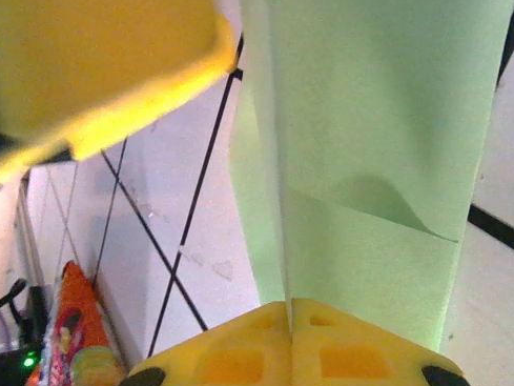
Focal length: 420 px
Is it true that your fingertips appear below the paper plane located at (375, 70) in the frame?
Yes.
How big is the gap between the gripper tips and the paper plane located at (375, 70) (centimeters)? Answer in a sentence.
Measured from the fingertips, the paper plane located at (375, 70) is 6.6 centimetres away.
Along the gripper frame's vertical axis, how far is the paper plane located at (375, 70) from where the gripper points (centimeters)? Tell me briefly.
Go 4.7 centimetres up.
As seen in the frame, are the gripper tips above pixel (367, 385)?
Yes.
